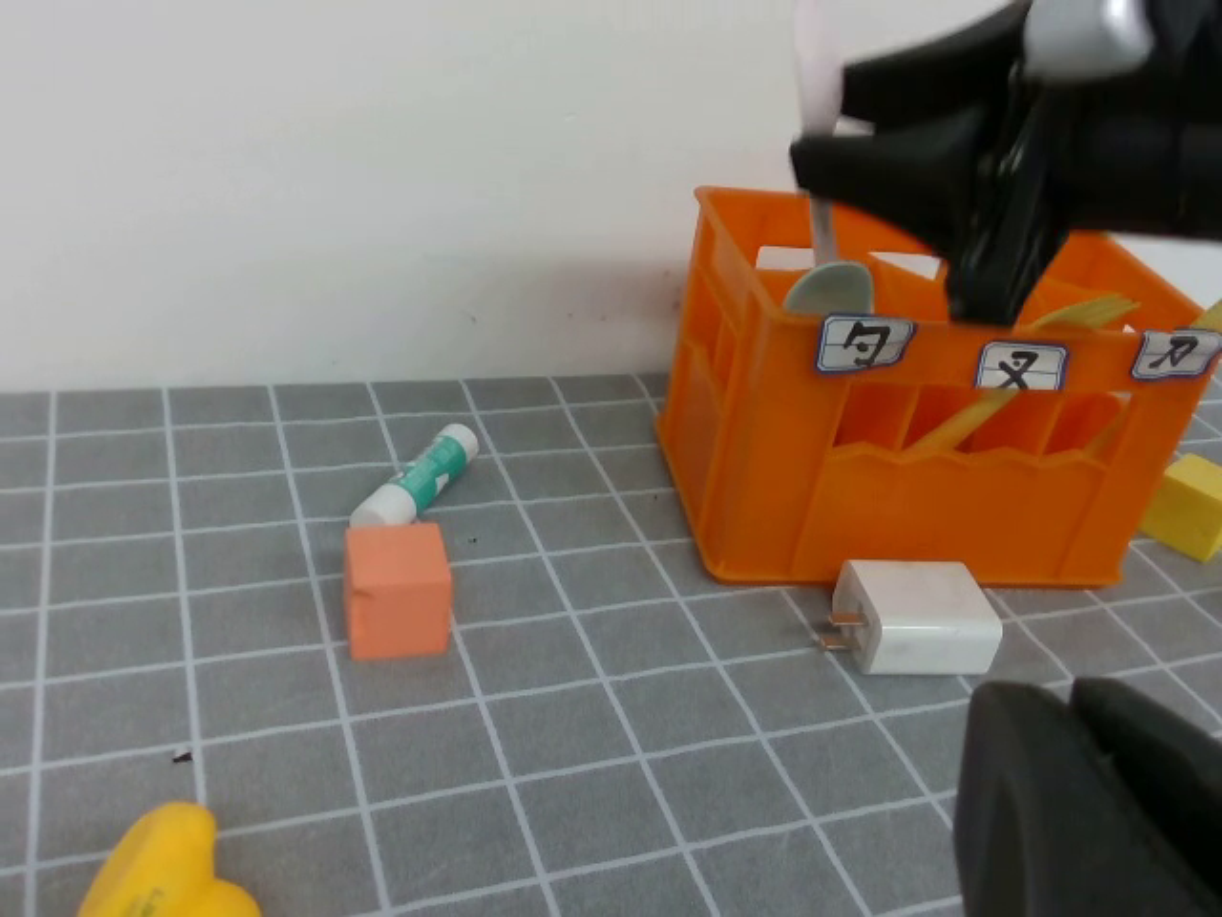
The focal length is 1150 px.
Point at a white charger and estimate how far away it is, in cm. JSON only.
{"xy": [905, 616], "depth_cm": 46.2}
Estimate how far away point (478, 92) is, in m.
0.57
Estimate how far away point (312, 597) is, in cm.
47.7
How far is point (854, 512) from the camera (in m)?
0.50
